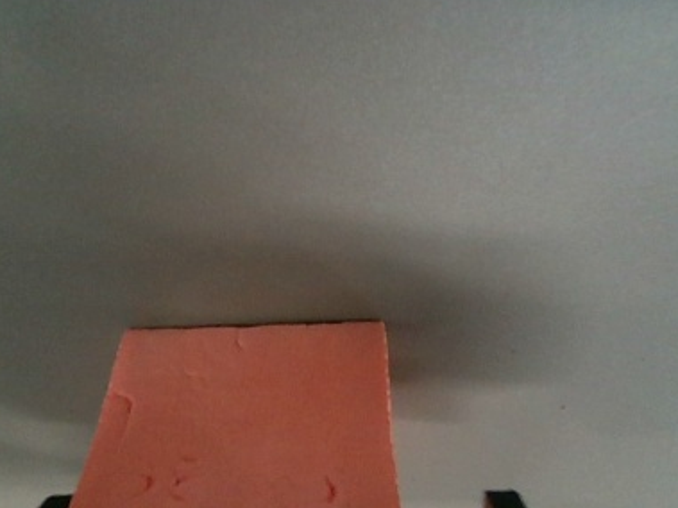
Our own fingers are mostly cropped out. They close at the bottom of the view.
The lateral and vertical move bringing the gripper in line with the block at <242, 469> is 0.6 centimeters to the left and 2.3 centimeters up.
